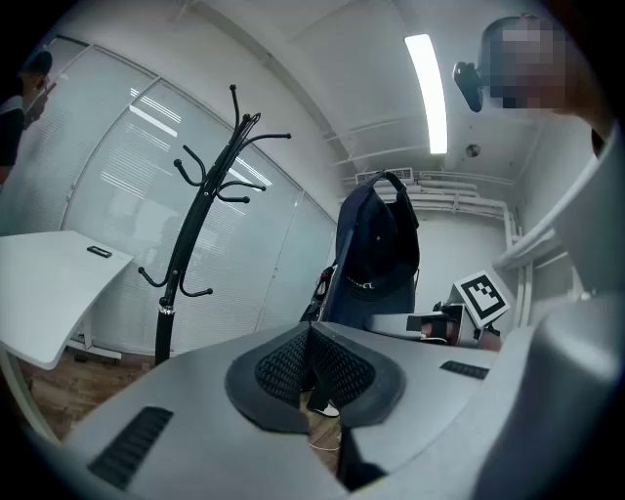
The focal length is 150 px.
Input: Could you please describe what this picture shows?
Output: A wide-angle view from a gripper shows a dark blue cap just beyond its fingers, a black coat rack, a white table and people in a room with frosted glass panels.
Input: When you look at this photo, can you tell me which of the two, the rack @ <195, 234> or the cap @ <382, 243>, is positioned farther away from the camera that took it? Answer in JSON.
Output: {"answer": "rack"}
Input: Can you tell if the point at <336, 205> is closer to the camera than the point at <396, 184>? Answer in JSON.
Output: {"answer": false}
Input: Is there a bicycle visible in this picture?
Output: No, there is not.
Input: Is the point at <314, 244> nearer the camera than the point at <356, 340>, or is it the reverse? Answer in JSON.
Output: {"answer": "point at <356, 340>"}
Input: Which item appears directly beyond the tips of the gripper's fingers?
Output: A dark blue cap.
